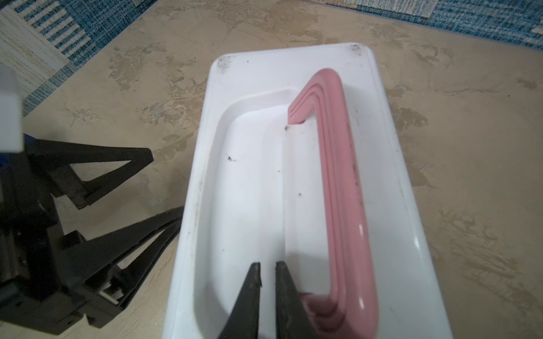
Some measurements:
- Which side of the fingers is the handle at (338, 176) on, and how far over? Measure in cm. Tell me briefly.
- Should be 3.1 cm right.
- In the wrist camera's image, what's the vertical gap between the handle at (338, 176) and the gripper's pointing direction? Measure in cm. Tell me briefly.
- Target offset 4.7 cm up.
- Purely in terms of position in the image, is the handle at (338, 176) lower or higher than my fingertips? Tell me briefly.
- The handle at (338, 176) is higher in the image.
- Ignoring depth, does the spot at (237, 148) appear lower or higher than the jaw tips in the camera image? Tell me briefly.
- In the camera image, the spot at (237, 148) appears higher than the jaw tips.
